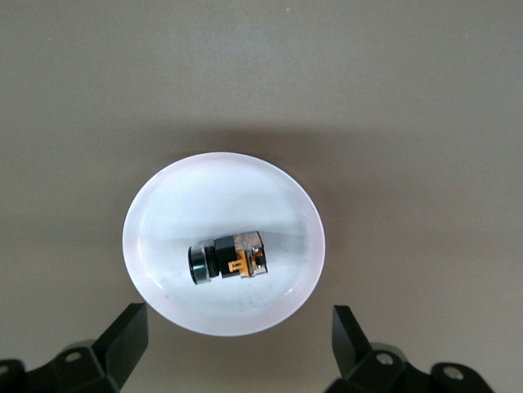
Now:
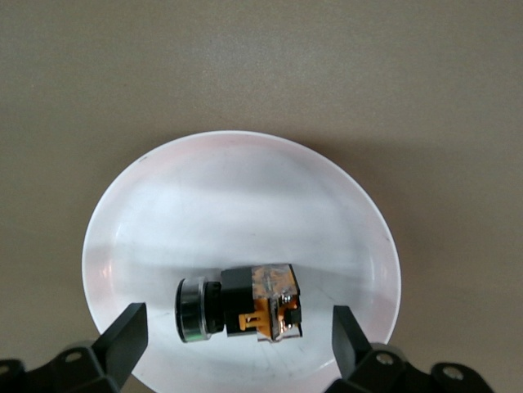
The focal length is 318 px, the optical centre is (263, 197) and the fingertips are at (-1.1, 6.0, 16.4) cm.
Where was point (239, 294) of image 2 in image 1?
[227, 250]
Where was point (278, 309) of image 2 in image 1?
[251, 257]
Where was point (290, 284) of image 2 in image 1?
[257, 242]
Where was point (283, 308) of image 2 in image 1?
[254, 256]
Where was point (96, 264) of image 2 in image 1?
[131, 246]
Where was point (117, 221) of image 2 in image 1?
[141, 215]
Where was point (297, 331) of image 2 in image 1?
[264, 269]
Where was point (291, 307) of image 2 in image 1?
[259, 255]
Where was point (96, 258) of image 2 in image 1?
[130, 241]
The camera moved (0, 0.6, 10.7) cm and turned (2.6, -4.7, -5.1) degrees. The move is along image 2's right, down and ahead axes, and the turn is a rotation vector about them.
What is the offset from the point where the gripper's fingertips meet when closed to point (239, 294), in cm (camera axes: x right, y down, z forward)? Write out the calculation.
Same point in image 1: (227, 250)
Lens distortion: small
With the camera's turn undone = (227, 250) rotated by (-2.6, 4.7, 5.1) degrees = (248, 262)
Parallax in y = 262 − 294 = -32 px
Pixels from centre = 262 − 197 = 65 px
Depth = (focal length × move down − pixels from centre × move ahead) ÷ parallax = (318 × 0.6 − 65 × 10.7) ÷ (-32) = (190.8 − 695.5) ÷ (-32) = -504.7 ÷ (-32) = 15.8 cm
Right of the camera = (x − centre x) × depth ÷ focal length = (239 − 263) × 15.8 ÷ 318 = -1.2 cm
Down from the camera = (y − centre y) × depth ÷ focal length = (294 − 197) × 15.8 ÷ 318 = 4.8 cm
From the fingertips = (right, down, depth) − fingertips = (-1.2, 4.8, 15.8) − (-1.1, 6.0, 16.4) = (-0.1, -1.2, -0.6) cm
Between the fingers? maybe
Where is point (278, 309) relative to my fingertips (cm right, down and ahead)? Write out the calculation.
Same point in image 1: (251, 257)
Lens distortion: small
With the camera's turn undone = (251, 257) rotated by (-2.6, 4.7, 5.1) degrees = (271, 272)
Parallax in y = 272 − 309 = -37 px
Pixels from centre = 272 − 197 = 75 px
Depth = (focal length × move down − pixels from centre × move ahead) ÷ parallax = (318 × 0.6 − 75 × 10.7) ÷ (-37) = (190.8 − 802.5) ÷ (-37) = -611.7 ÷ (-37) = 16.5 cm
Right of the camera = (x − centre x) × depth ÷ focal length = (278 − 263) × 16.5 ÷ 318 = 0.8 cm
Down from the camera = (y − centre y) × depth ÷ focal length = (309 − 197) × 16.5 ÷ 318 = 5.8 cm
From the fingertips = (right, down, depth) − fingertips = (0.8, 5.8, 16.5) − (-1.1, 6.0, 16.4) = (1.9, -0.2, 0.1) cm
Between the fingers? yes
